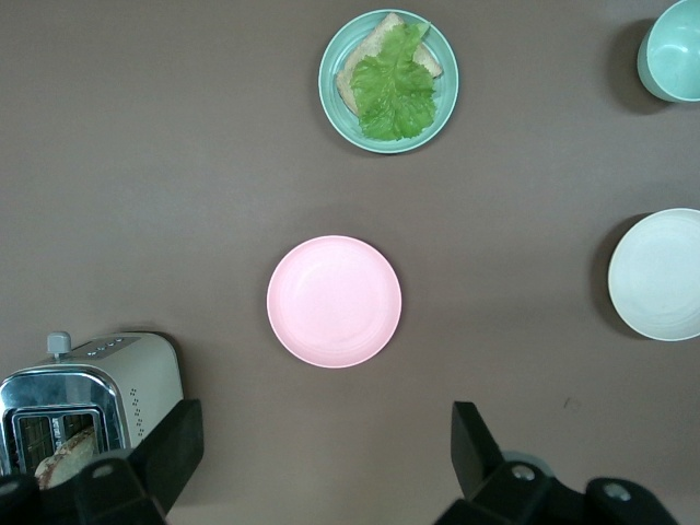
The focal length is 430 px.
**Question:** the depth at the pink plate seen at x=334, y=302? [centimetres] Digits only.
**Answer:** 64.1

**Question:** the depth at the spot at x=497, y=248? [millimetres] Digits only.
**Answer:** 638

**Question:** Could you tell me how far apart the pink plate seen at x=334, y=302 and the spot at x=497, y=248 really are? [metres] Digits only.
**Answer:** 0.259

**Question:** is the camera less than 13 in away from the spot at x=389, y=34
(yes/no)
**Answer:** no

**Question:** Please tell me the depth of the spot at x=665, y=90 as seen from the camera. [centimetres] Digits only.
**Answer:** 57.9

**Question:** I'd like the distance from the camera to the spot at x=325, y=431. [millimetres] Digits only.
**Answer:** 669

